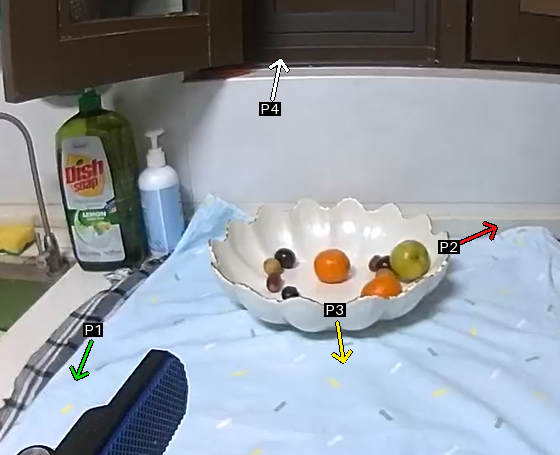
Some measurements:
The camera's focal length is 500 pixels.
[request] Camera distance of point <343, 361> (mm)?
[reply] Somewhere near 480 mm.
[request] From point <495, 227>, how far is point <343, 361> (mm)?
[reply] Looks like 353 mm.
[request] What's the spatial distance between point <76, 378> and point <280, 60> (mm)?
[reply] Approximately 543 mm.
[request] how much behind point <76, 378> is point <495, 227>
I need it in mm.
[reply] I'd say 219 mm.
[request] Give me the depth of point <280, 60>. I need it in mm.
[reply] It's about 757 mm away.
